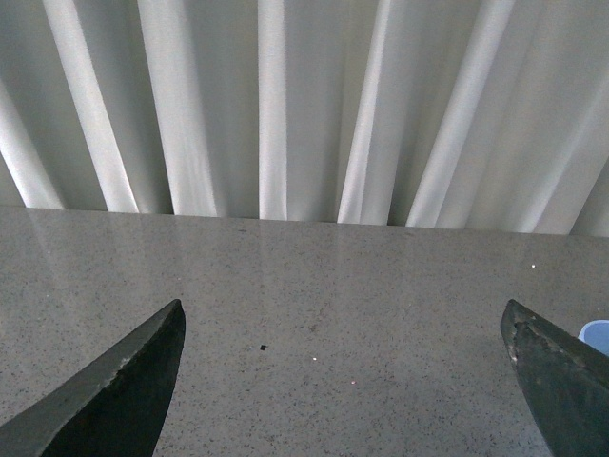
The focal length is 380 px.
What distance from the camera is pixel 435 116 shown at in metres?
0.570

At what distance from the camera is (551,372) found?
0.081 m

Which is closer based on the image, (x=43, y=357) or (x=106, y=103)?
(x=43, y=357)

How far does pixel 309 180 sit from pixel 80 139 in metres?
0.380

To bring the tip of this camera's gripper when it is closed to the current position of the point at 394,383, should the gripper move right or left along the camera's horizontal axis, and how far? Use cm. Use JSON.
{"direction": "right", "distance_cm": 8.3}

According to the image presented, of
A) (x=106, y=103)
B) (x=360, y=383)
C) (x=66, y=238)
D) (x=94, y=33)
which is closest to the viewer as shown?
(x=360, y=383)

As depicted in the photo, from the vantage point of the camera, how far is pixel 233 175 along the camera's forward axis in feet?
2.102

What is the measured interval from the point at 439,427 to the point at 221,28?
53.9 cm

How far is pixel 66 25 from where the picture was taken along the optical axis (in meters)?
0.489

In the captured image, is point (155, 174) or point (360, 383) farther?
point (155, 174)

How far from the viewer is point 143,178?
0.634 meters

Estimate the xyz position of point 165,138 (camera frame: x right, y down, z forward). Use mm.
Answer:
(-214, -147, 581)

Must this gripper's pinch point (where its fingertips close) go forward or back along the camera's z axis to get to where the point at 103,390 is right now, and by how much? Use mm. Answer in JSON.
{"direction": "back", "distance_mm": 36}

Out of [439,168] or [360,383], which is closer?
[360,383]

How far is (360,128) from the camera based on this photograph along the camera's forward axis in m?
0.552

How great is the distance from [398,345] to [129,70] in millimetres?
530

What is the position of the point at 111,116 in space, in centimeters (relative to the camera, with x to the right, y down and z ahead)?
(-28.4, -17.3, 55.5)

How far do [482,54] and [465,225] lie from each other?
286 mm

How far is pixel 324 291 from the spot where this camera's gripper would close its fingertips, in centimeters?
40.9

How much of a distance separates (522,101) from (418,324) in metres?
0.358

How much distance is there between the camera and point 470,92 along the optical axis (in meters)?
0.510

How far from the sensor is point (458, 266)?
56.3 centimetres

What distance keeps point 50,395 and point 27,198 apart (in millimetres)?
754

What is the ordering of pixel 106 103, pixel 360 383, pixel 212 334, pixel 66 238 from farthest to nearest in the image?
pixel 66 238, pixel 106 103, pixel 212 334, pixel 360 383

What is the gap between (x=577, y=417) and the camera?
7.5cm

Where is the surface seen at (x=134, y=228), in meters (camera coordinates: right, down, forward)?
(-0.283, -0.010, 0.632)

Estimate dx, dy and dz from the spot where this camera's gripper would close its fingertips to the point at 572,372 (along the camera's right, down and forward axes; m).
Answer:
(0.045, 0.007, -0.026)
